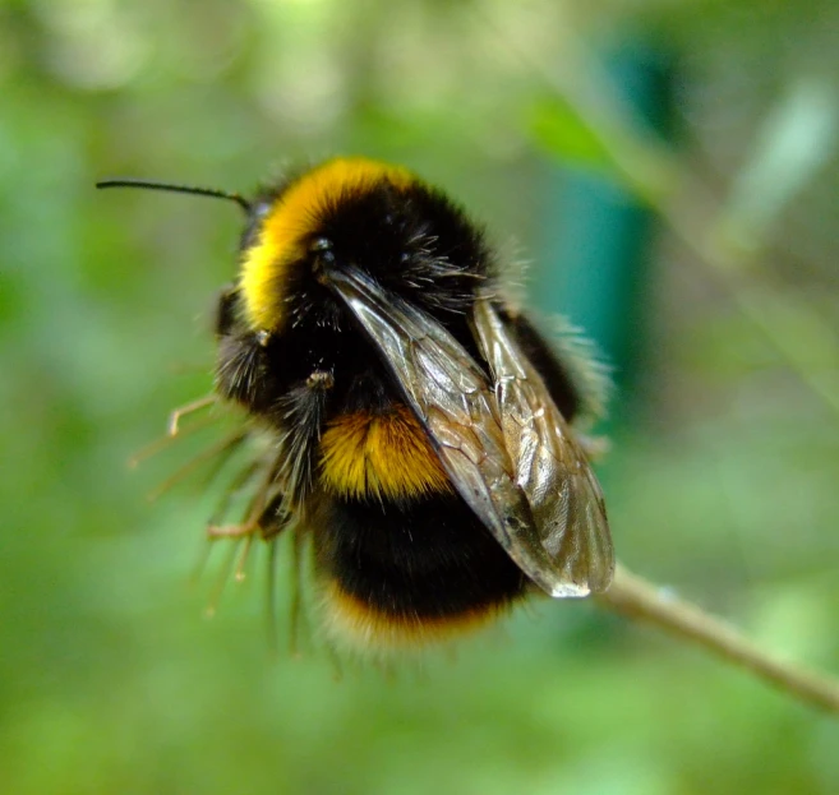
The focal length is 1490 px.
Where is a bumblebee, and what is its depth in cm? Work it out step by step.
Pixel: (402, 411)
Opposite edges: (291, 178), (498, 614)
Size in pixels = √((498 - 291)² + (614 - 178)²) = 483 px
True size ≈ 1.7 cm
Distance from the camera = focal length × true size / size in pixels = 1490 × 1.7 / 483 = 5.2 cm
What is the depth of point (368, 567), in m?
0.052
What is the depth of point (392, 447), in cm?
5.1
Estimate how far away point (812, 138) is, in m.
0.079
